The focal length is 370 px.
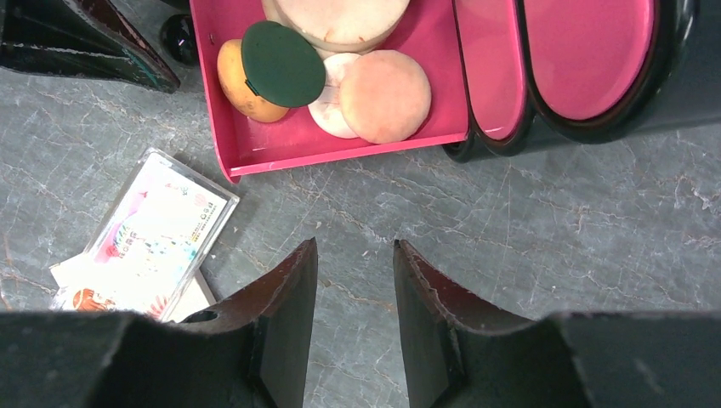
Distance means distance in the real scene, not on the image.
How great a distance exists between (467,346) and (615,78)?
0.346 ft

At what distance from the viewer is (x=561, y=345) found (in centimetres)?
3.3

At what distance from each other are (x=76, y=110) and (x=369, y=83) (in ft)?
0.640

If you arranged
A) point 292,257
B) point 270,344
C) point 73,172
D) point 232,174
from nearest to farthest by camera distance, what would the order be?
point 270,344 → point 292,257 → point 232,174 → point 73,172

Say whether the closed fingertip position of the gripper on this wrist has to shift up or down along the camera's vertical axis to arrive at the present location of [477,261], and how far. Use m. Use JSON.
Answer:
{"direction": "down", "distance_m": 0.026}

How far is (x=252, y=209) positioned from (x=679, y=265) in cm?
34.1

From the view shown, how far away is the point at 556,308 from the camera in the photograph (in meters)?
0.286

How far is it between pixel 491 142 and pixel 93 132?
252mm

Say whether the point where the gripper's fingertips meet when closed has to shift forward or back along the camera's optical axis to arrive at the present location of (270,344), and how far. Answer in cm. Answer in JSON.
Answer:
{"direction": "back", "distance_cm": 8.1}

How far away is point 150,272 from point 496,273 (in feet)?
0.787

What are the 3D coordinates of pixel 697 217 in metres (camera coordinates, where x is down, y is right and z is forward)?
(0.010, 0.275, 0.296)

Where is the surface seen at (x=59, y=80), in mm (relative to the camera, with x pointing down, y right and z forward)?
(-82, -196, 239)

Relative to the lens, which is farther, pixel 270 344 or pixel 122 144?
pixel 122 144

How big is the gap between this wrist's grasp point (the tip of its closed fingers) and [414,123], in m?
0.117

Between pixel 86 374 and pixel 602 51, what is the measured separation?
0.466 feet

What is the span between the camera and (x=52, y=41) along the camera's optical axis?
0.549ft

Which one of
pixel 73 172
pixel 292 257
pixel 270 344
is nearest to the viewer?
pixel 270 344

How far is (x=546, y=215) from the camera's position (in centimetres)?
28.1

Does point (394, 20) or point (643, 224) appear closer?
point (394, 20)

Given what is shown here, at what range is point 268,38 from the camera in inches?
8.16

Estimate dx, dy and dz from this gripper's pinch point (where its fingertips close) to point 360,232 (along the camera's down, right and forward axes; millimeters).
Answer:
(3, 3, 117)

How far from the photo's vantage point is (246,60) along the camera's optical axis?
198 mm

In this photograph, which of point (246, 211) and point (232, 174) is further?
point (246, 211)

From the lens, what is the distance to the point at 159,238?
22.3 centimetres

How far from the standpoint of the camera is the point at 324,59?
232 millimetres

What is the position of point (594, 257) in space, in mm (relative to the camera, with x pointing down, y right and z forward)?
(41, 186, 288)

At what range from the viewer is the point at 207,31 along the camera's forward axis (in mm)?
215
